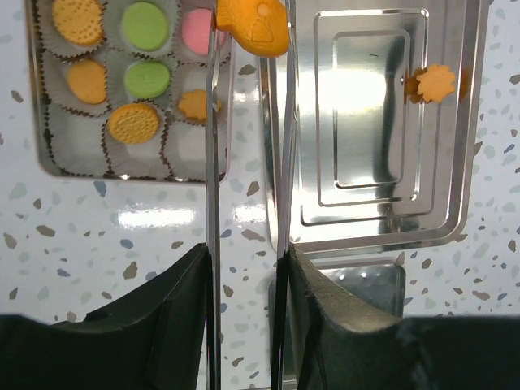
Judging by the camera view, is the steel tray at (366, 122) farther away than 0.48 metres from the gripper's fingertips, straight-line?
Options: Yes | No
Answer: No
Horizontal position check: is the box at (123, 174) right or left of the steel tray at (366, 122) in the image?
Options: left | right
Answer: left
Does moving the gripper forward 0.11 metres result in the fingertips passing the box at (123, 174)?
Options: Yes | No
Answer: No
